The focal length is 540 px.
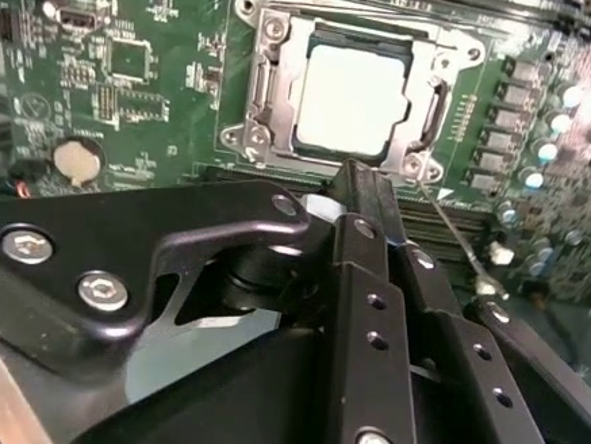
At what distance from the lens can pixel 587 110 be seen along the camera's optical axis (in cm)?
23.0

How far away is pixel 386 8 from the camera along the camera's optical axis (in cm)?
20.9

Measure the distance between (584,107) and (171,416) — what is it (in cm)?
22.9

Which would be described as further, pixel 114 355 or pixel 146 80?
pixel 146 80

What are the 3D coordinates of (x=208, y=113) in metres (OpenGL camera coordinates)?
(-0.037, 0.047, -0.236)

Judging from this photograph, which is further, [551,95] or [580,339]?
[580,339]

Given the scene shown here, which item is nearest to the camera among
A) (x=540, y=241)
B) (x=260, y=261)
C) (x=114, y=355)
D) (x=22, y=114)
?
(x=114, y=355)

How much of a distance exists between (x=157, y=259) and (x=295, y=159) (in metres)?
0.16

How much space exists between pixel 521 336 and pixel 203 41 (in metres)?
0.17

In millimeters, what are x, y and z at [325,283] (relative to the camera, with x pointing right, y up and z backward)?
(6, -12, -103)

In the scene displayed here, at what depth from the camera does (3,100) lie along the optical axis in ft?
0.82

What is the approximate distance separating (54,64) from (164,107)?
0.05 metres

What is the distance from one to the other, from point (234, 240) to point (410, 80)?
0.14 m

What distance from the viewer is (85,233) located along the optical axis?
0.08 m

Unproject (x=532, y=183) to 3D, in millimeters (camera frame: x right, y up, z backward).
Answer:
(108, 18, -240)

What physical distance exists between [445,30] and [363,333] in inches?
6.66

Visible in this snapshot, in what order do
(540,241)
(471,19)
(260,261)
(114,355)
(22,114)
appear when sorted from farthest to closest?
(540,241), (22,114), (471,19), (260,261), (114,355)

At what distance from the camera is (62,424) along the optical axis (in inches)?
2.60

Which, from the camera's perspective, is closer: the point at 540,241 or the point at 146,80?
the point at 146,80

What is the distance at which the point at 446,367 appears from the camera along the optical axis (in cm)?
8.8

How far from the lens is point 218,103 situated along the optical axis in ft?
0.77

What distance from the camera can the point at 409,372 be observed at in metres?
0.08

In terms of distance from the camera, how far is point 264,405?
0.07 metres
